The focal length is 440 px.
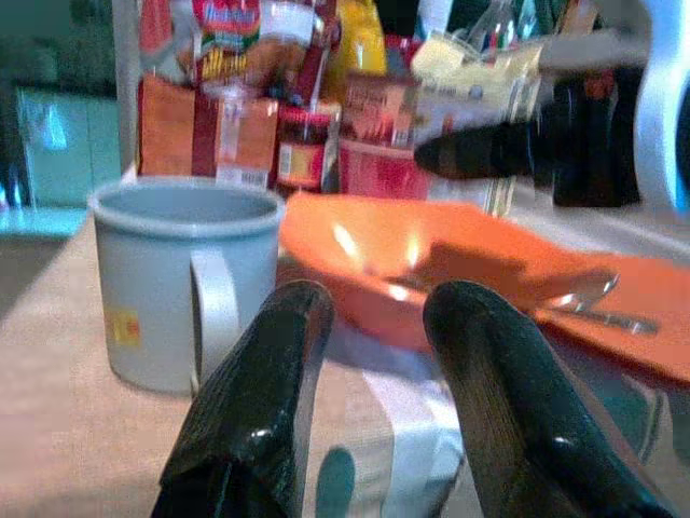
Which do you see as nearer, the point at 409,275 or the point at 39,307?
the point at 39,307

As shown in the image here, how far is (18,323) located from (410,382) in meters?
0.196

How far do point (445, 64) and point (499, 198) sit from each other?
177 mm

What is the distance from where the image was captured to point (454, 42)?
55.3 centimetres

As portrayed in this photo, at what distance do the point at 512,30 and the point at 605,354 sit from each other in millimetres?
490

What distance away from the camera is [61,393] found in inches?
7.06

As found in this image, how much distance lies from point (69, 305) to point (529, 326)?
0.800ft

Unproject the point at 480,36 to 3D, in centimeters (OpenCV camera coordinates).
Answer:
(17.7, -29.6, 58.3)

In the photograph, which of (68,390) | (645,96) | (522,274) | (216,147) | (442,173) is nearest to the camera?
(645,96)

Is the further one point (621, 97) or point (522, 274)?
point (522, 274)

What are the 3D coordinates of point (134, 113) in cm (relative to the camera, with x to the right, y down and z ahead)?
(-24.2, -16.4, 49.7)

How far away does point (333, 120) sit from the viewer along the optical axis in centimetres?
52.2

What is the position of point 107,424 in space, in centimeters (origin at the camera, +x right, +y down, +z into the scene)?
(-9.3, 6.4, 16.9)

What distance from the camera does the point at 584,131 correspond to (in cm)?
17.0

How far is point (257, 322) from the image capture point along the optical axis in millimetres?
77

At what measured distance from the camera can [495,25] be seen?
0.575m

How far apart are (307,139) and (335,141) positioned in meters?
0.042

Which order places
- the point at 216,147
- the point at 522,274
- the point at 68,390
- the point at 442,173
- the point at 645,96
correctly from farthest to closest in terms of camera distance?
the point at 216,147 → the point at 522,274 → the point at 442,173 → the point at 68,390 → the point at 645,96

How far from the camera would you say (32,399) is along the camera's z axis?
174mm

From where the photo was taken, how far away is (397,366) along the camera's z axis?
225 mm

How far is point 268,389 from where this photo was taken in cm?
6.2

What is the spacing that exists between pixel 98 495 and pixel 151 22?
512 millimetres

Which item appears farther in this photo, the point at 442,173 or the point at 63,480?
the point at 442,173
